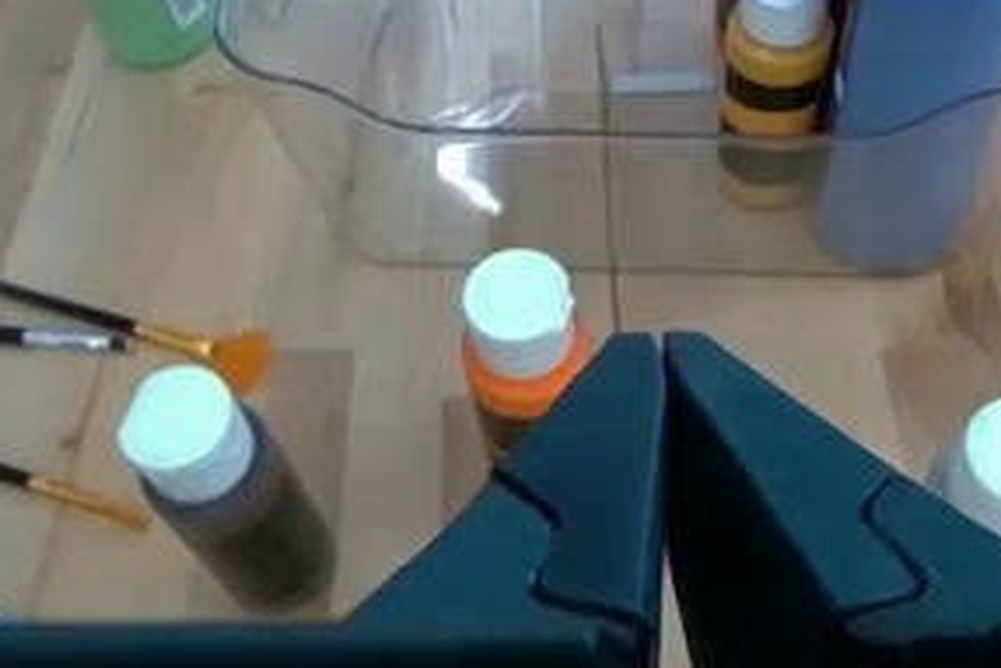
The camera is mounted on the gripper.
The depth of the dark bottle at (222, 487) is 0.27 m.
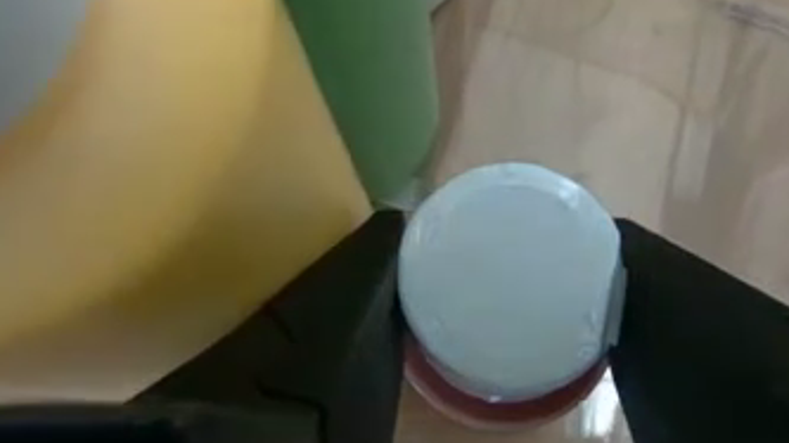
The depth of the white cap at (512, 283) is 0.09 m.
